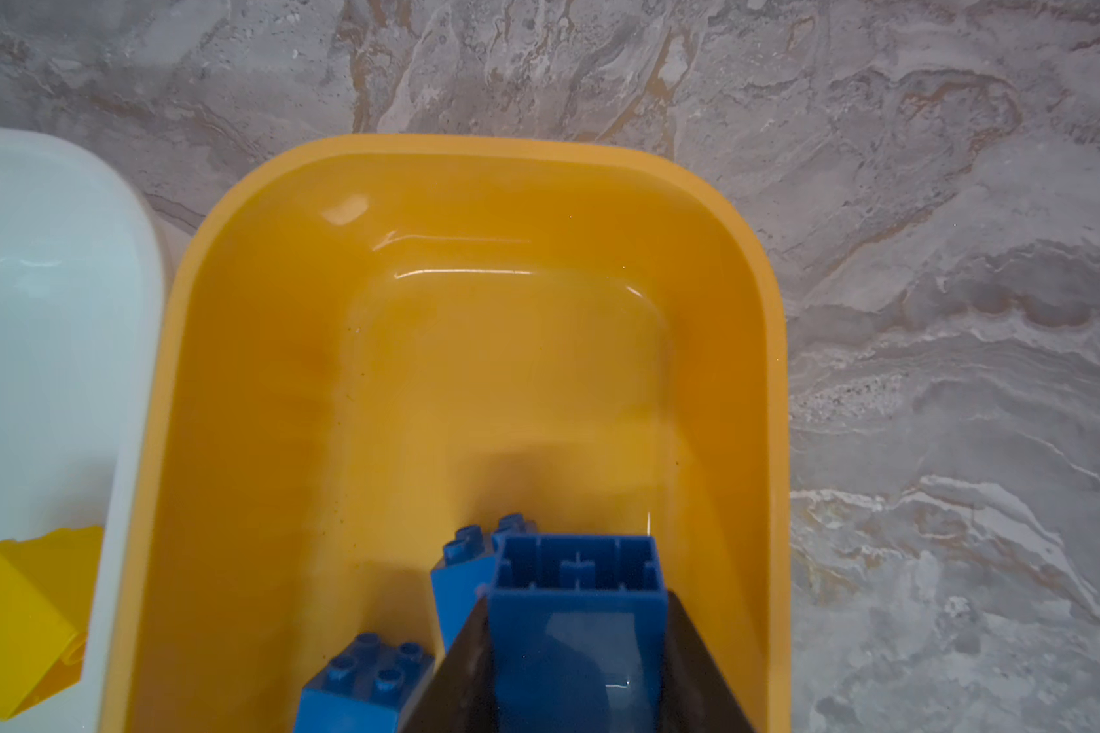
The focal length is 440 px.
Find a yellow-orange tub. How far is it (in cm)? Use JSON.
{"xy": [471, 328], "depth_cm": 17.9}
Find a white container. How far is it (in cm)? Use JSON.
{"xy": [56, 263], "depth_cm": 17.8}
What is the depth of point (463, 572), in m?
0.137
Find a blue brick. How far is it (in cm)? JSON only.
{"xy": [575, 595], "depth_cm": 7.6}
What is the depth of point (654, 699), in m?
0.079
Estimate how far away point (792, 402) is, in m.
0.181
